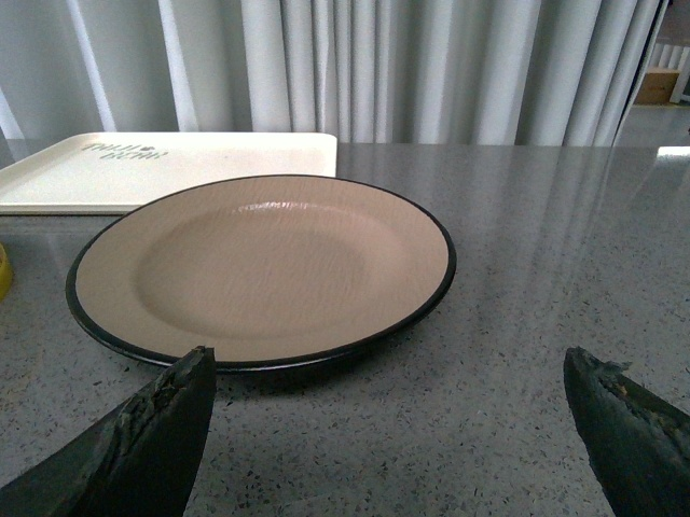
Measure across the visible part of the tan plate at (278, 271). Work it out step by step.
Real size ≈ 21.0 cm
Edge pixels: (67, 288), (454, 258)
Apparent size = √((454 − 67)² + (288 − 258)²) = 388 px
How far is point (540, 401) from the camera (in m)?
0.22
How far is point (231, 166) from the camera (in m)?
0.55
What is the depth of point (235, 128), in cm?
67.8
